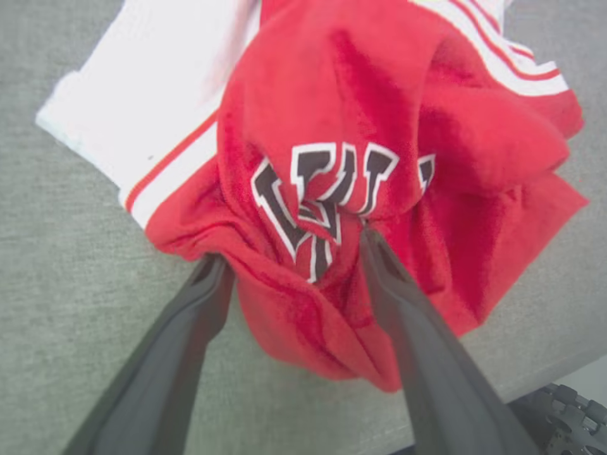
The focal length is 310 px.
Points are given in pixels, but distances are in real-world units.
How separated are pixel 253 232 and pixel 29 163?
0.100 metres

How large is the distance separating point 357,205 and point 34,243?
12.4 centimetres

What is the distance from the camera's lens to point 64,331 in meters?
0.118

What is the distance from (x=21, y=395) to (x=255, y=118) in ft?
0.426

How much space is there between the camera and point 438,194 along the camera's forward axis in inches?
5.13

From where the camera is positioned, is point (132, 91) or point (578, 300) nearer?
point (132, 91)

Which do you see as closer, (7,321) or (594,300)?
(7,321)

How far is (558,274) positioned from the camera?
17.6cm

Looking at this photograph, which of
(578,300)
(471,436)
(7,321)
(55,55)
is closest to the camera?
(471,436)

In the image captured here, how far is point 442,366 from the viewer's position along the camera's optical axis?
61 millimetres

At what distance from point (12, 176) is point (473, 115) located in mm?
175

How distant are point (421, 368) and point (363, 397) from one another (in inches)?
3.76

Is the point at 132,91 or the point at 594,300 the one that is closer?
the point at 132,91

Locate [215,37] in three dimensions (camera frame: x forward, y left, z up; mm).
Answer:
(137, 39, 86)

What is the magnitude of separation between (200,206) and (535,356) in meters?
0.196

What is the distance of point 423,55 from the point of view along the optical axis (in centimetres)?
8.8

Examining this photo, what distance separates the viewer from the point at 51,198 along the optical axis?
12.4cm

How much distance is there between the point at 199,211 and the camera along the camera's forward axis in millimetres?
108

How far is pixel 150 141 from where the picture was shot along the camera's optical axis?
0.431 feet

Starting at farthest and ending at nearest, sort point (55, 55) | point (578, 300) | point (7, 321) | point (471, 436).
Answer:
point (578, 300) → point (55, 55) → point (7, 321) → point (471, 436)

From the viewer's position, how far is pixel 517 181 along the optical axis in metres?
0.105

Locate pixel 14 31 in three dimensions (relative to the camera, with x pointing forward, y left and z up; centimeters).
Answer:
(13.4, 13.0, 8.8)

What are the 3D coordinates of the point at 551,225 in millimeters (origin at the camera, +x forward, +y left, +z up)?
(121, -100, 1)
